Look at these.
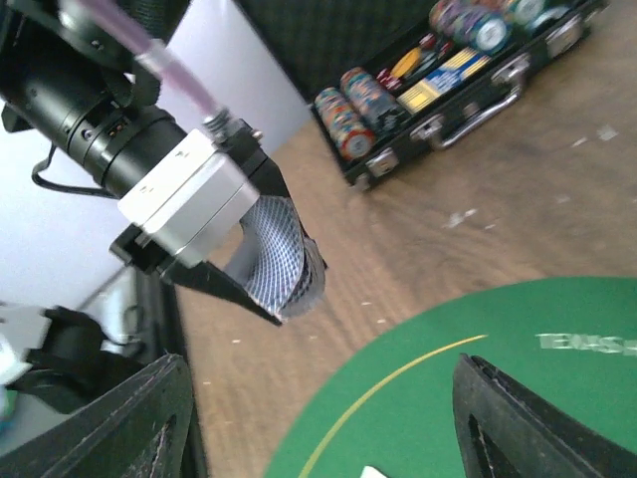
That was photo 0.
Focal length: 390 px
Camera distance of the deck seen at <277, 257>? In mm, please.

It's about 207 mm away.

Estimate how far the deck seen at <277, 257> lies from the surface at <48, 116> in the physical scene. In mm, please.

142 mm or so.

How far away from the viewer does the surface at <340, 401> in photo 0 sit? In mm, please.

About 325 mm from the camera.

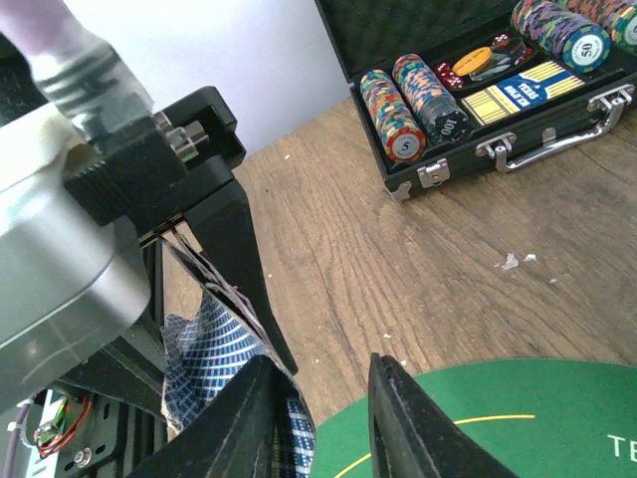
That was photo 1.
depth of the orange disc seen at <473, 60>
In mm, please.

That's 446 mm.

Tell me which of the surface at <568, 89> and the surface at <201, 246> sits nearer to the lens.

The surface at <201, 246>, by the look of it.

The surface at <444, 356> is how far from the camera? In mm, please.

Roughly 284 mm.

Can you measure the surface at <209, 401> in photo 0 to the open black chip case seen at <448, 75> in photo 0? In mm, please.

Just about 444 mm.

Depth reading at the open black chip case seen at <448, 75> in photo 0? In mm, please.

433 mm.

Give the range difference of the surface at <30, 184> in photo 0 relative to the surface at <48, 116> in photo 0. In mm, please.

The surface at <30, 184> in photo 0 sits 392 mm further back.

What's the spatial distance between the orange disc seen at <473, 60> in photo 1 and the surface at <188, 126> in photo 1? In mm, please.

Looks like 431 mm.

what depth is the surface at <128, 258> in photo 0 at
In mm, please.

It's roughly 198 mm from the lens.

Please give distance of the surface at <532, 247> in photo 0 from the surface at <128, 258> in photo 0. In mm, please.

Best guess: 289 mm.

